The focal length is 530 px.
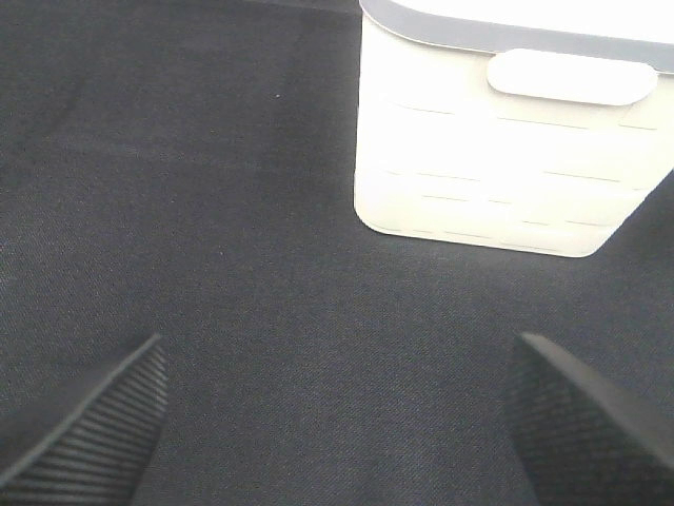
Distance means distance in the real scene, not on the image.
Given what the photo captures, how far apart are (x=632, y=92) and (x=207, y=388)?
12.56 inches

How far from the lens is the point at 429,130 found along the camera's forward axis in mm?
348

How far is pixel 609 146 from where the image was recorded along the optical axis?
34.4cm

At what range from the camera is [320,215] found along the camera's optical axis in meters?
0.466

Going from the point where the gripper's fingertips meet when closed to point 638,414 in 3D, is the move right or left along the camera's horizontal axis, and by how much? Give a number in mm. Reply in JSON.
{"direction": "right", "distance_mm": 48}

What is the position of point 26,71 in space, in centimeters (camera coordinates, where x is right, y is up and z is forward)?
(-32.4, 17.1, 55.5)

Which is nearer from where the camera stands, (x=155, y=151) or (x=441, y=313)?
(x=441, y=313)

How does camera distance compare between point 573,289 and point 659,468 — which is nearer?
point 659,468

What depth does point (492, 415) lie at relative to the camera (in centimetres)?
36.5

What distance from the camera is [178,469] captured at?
0.329 metres

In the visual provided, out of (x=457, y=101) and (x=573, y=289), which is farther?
(x=573, y=289)

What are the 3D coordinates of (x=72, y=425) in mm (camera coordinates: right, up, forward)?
(-40, -28, 80)

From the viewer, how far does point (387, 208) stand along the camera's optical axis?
425 millimetres

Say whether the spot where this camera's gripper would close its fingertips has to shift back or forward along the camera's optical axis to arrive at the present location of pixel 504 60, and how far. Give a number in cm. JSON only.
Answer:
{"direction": "forward", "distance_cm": 17.1}

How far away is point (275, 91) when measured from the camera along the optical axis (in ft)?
1.867

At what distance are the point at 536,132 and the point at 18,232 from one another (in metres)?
0.399

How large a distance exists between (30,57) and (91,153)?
0.173 metres

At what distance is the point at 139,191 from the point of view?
466mm

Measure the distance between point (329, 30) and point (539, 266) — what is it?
38.9 cm

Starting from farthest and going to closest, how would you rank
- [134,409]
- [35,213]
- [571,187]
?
[35,213] → [571,187] → [134,409]

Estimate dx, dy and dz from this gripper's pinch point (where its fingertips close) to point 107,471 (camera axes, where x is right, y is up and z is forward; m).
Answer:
(-0.040, -0.010, -0.029)

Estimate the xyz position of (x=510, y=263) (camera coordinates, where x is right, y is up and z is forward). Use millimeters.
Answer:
(147, -24, 450)

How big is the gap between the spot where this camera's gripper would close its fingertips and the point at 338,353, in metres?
0.270

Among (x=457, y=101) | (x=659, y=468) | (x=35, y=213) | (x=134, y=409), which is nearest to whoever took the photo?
(x=659, y=468)

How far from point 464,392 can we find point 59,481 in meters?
0.334

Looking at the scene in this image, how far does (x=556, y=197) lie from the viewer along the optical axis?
390mm

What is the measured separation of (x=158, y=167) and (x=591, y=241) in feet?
1.250
